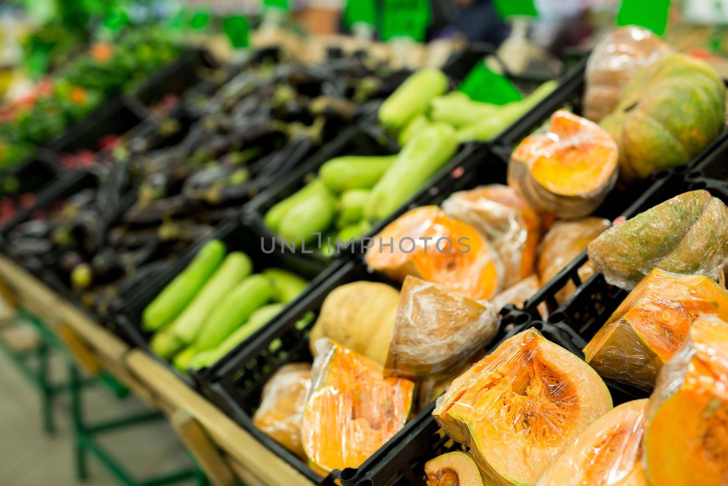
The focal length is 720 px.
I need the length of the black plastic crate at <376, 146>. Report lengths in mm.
About 567 mm

